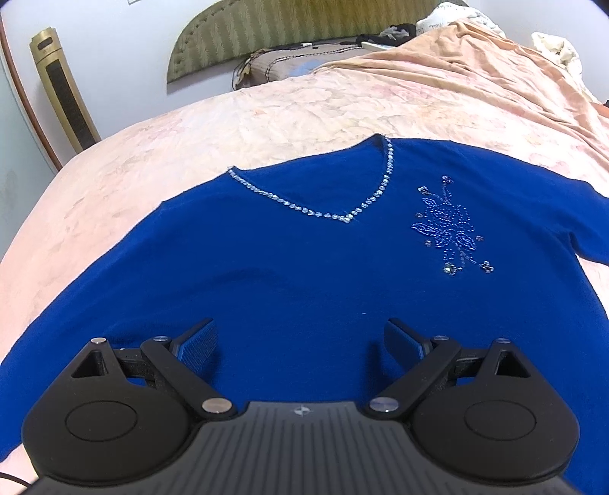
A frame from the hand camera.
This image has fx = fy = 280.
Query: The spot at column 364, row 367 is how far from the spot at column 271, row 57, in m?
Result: 1.163 metres
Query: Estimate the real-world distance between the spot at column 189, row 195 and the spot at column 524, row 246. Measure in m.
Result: 0.318 metres
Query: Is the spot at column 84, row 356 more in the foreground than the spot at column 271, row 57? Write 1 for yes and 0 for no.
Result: 1
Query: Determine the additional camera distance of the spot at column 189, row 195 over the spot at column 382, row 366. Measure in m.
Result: 0.136 metres
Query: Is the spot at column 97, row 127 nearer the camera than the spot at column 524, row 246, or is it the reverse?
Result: The spot at column 524, row 246
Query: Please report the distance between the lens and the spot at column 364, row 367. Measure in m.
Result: 0.146 metres
